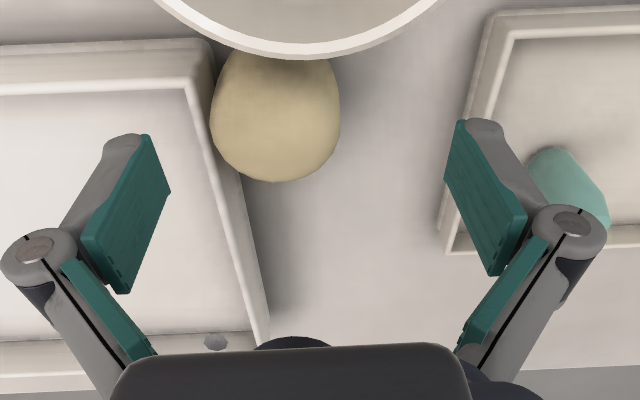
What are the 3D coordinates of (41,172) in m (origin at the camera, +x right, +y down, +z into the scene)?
(-0.147, -0.015, 0.213)

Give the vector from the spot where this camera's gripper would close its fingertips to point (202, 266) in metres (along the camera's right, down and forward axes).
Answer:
(-0.074, 0.060, 0.137)

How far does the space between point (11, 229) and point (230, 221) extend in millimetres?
146

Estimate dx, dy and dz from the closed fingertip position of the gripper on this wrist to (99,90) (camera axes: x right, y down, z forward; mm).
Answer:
(-77, -26, 15)

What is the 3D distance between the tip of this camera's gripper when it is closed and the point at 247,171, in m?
0.044

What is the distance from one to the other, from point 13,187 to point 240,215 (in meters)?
0.123

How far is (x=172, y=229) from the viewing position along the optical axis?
0.246 meters

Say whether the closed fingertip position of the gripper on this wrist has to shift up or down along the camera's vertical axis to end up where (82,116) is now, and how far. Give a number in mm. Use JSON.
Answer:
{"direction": "up", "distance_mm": 25}

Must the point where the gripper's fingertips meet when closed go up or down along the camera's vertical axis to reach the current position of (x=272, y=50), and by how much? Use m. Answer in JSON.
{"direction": "up", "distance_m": 0.020}

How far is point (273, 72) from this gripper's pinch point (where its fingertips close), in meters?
0.037

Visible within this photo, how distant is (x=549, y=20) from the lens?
16.4 cm

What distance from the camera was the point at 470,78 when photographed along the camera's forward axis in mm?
200

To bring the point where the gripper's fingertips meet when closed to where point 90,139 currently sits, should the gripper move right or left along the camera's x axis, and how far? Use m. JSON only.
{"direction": "left", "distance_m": 0.109}

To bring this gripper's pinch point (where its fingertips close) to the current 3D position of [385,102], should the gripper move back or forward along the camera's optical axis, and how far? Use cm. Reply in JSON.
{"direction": "forward", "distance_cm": 7.3}

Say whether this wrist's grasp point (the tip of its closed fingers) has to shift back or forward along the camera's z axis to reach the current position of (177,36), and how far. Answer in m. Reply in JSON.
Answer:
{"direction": "forward", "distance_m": 0.046}

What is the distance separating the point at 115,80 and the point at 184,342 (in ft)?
0.784

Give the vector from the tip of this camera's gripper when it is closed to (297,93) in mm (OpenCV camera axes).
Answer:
(-3, -24, 13)

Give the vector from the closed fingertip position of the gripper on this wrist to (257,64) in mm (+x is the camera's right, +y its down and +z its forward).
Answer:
(-19, -36, 16)

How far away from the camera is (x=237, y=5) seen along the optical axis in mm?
103

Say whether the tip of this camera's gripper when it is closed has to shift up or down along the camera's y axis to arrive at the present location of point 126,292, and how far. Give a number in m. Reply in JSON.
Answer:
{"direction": "down", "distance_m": 0.040}
